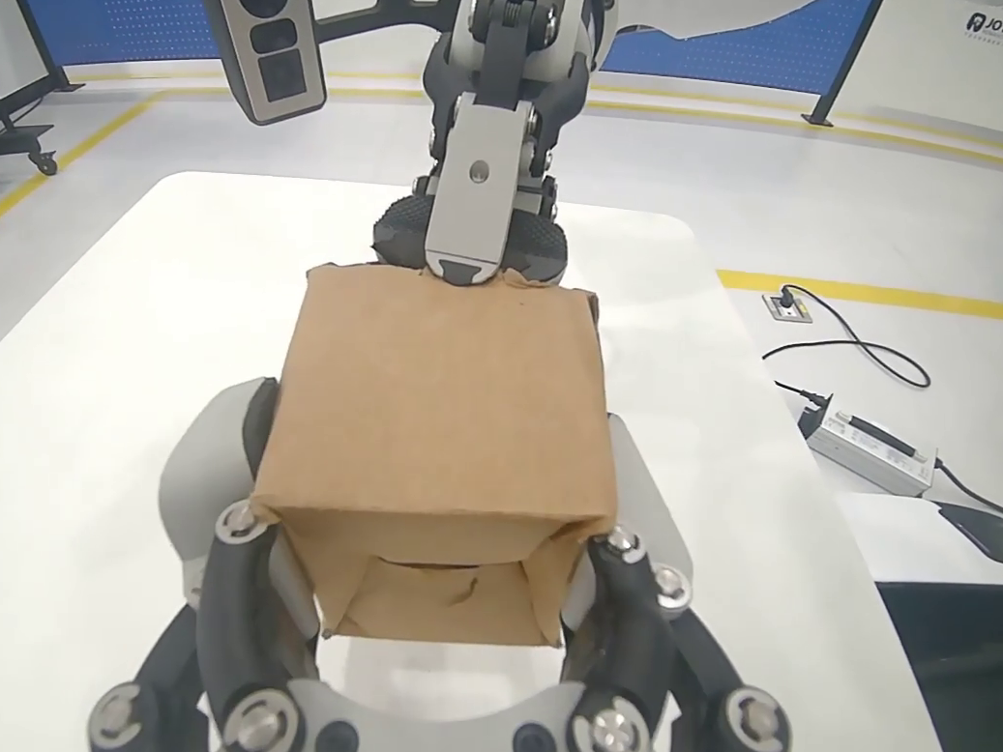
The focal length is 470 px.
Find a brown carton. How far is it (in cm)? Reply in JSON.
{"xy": [434, 477], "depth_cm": 8.9}
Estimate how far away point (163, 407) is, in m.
0.305
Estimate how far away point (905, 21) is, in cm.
217.5
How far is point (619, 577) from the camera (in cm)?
8.0
